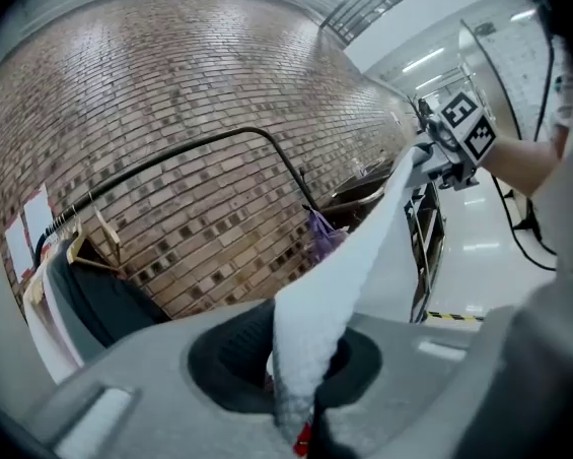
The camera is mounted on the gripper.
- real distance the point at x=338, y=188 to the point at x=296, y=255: 58.3 cm.
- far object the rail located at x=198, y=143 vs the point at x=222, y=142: The point at x=222, y=142.
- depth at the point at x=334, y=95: 122.8 cm.
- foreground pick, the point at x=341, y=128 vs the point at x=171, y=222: The point at x=171, y=222.
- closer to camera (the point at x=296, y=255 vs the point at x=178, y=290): The point at x=178, y=290.
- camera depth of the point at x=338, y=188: 105.5 cm.
